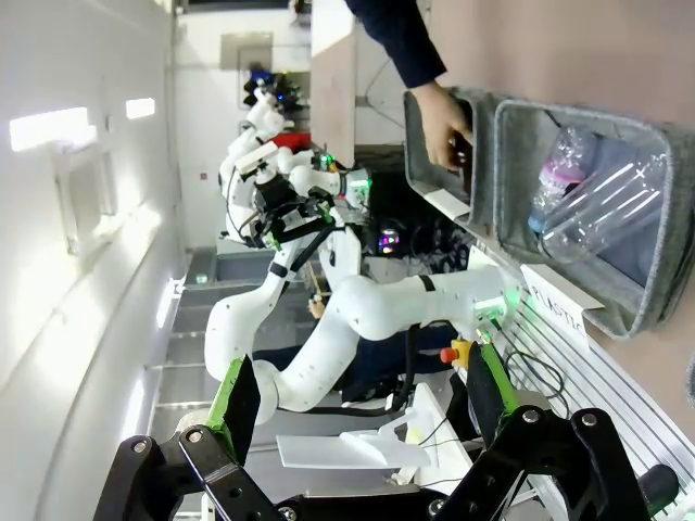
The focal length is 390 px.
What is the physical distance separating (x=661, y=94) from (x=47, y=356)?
2800 mm

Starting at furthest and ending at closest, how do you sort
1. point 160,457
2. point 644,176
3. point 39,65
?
1. point 39,65
2. point 644,176
3. point 160,457

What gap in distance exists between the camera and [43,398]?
1.765m

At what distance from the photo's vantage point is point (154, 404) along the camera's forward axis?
3208 mm

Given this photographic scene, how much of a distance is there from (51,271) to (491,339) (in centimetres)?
255.5

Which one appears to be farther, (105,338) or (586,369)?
(105,338)

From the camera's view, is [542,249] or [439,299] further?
[439,299]

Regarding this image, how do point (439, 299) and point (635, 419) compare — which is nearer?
point (635, 419)

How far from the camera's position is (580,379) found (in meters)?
0.669

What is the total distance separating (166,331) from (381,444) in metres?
3.592

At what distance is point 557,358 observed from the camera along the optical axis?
74.0 cm

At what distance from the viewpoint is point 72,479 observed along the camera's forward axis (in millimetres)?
1819

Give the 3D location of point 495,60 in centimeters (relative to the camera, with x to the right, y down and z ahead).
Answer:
(27.4, -38.4, 63.0)

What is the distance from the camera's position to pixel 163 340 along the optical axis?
385.8 centimetres

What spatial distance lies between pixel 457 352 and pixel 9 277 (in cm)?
225.6

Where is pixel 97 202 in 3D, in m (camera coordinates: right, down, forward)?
(-2.049, -0.537, 2.771)

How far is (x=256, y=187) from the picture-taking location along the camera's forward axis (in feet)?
2.293

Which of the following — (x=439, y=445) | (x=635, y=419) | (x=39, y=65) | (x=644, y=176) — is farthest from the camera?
(x=39, y=65)

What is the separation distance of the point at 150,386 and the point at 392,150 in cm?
295.6

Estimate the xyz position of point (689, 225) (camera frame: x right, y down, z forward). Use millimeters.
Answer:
(337, -42, 285)

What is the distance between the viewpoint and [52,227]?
6.951 ft

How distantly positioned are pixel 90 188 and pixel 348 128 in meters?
2.200

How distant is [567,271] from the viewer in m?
0.500
